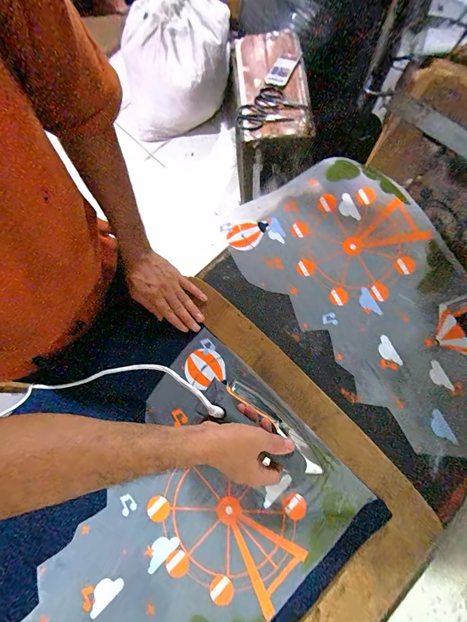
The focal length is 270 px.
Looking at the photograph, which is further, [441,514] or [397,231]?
[397,231]

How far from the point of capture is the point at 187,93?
1.372 meters

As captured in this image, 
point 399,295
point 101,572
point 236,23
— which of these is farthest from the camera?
point 236,23

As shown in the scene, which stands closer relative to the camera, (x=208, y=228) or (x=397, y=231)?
(x=397, y=231)

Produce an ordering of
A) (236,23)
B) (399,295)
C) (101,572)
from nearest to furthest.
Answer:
(101,572), (399,295), (236,23)

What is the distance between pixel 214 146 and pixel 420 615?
6.055ft

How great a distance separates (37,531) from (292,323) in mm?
538

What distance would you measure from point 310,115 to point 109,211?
803mm

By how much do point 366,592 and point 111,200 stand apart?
2.399 ft

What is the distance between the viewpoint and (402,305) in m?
0.527

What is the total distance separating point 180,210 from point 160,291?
1.227m

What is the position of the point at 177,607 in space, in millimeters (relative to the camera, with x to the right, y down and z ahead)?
(-83, 443, 404)

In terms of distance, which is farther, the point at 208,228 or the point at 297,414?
the point at 208,228

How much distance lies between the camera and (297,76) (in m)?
0.938

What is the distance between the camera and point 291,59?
944 millimetres

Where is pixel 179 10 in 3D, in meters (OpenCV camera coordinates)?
(-0.236, -1.312, 1.183)

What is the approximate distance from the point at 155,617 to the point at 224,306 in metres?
0.486

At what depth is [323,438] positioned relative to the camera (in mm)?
456

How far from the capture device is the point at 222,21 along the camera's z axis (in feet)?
3.987

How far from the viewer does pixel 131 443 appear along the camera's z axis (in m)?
0.284

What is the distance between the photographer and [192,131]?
60.14 inches

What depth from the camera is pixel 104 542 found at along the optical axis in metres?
0.425

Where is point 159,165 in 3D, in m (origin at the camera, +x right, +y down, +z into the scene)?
(-0.429, -0.848, 1.584)
